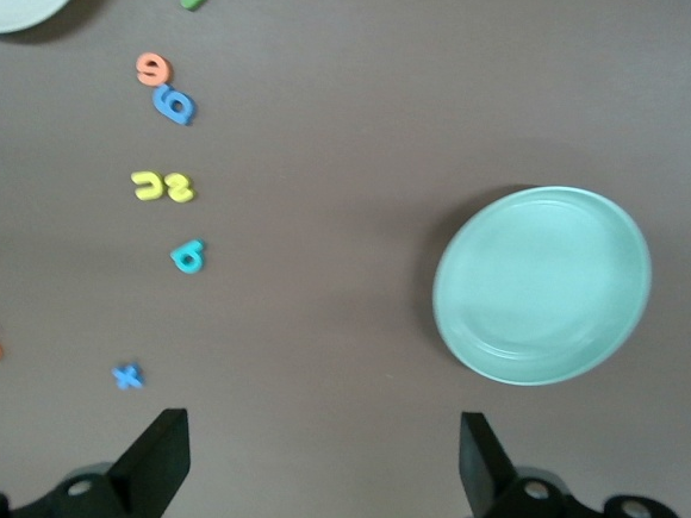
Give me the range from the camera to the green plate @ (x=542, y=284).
440 millimeters
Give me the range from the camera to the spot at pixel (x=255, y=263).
448 millimeters
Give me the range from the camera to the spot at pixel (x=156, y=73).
387 millimeters
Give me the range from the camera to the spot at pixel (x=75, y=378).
495 millimeters
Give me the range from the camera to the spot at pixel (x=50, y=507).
102 millimeters
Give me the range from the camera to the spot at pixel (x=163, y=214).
435 millimeters
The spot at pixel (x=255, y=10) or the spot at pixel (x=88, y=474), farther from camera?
the spot at pixel (x=255, y=10)
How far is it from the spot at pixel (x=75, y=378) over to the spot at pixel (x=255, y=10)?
411 millimeters
